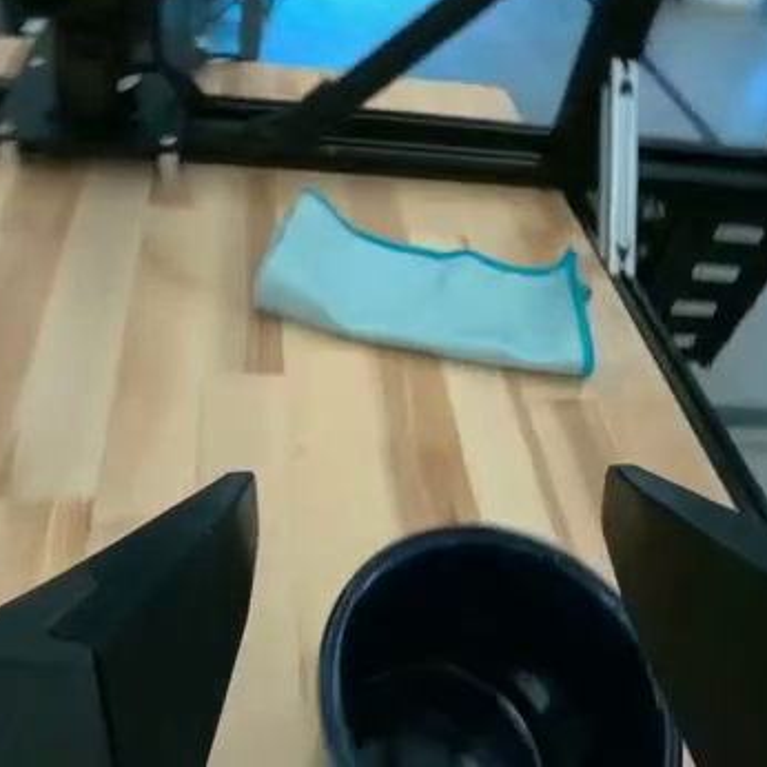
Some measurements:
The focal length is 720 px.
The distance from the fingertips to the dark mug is 8.0 inches.
